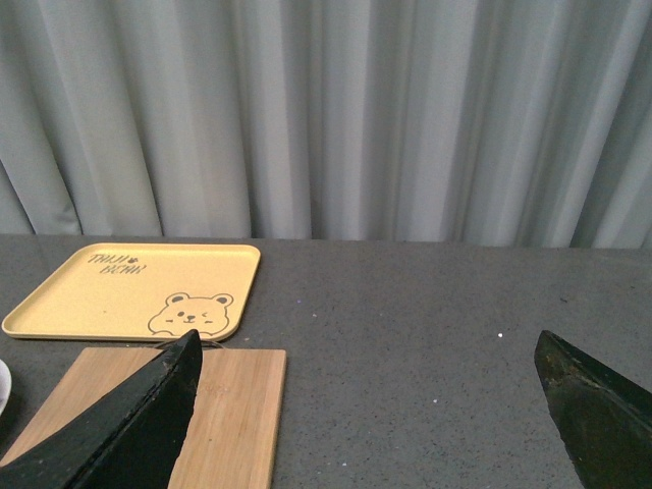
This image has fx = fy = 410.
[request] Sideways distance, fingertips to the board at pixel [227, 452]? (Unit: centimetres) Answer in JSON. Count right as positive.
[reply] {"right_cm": -9.7}
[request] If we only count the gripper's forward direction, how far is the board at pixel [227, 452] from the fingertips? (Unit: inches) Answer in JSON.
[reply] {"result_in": 5.7}
